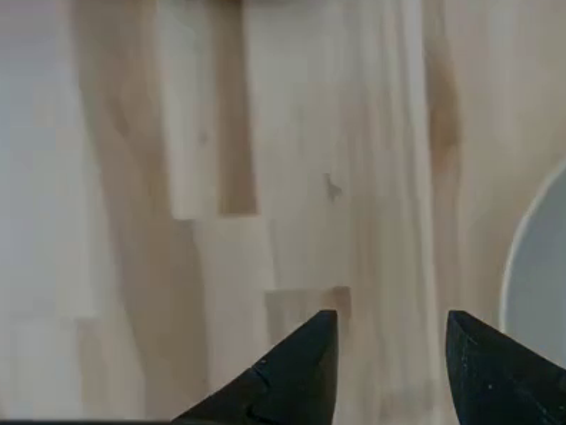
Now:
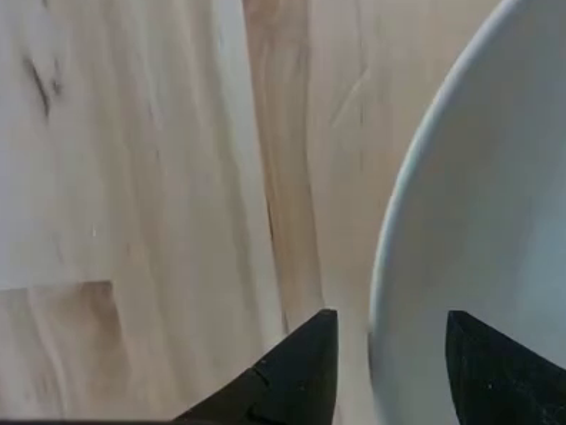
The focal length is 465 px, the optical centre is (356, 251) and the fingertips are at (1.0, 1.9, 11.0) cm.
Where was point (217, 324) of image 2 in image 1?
[404, 322]
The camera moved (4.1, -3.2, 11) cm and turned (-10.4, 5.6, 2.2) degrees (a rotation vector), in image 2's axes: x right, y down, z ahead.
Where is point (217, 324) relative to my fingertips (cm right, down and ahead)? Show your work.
Same point in image 1: (404, 322)
Lens distortion: small
Without the rotation = (404, 322) rotated by (10.4, -5.6, -2.2) degrees = (359, 236)
Disparity in x = 359 - 217 = 142 px
Pixels from centre = 359 - 356 = 3 px
Depth = (focal length * move right - pixels from centre * move ahead) / disparity = (465 * 4.1 - 3 * 11) / 142 = (1906.5 - 33) / 142 = 1873.5 / 142 = 13.2 cm
Right of the camera = (x - centre x) * depth / focal length = (217 - 356) * 13.2 / 465 = -3.9 cm
Down from the camera = (y - centre y) * depth / focal length = (324 - 251) * 13.2 / 465 = 2.1 cm
Offset = (right, down, depth) - fingertips = (-3.9, 2.1, 13.2) - (1.0, 1.9, 11.0) = (-4.9, 0.2, 2.2) cm
Between the fingers? no
